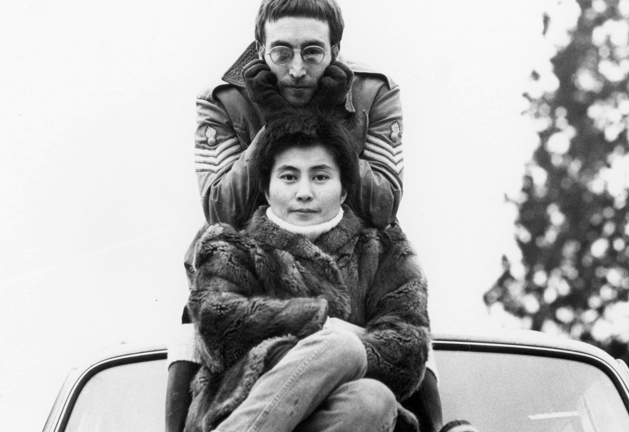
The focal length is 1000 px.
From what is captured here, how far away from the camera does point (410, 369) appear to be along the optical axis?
306cm

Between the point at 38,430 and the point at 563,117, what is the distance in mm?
2165

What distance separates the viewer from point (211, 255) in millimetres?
3214

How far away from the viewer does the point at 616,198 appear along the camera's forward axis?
365 cm

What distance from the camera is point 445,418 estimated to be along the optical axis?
3.20 meters

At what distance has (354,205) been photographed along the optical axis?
334cm

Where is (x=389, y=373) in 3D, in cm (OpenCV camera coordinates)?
(23, 48, 303)

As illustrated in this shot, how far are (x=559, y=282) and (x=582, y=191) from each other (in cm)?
34

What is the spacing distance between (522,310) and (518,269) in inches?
6.0

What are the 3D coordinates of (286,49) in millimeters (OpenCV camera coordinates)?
(-96, -561, 3366)

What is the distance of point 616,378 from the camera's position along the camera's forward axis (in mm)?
3301

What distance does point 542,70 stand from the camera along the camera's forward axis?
3.62 m

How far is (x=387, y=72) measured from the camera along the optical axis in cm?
356

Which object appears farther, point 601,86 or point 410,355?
point 601,86

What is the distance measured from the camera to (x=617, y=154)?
3.68 meters

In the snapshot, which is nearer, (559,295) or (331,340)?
(331,340)

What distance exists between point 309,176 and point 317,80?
13.8 inches

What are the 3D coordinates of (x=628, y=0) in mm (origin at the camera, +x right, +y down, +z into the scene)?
(1178, -809, 3726)

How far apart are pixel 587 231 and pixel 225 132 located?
4.44 ft

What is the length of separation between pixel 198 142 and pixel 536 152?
1216 millimetres
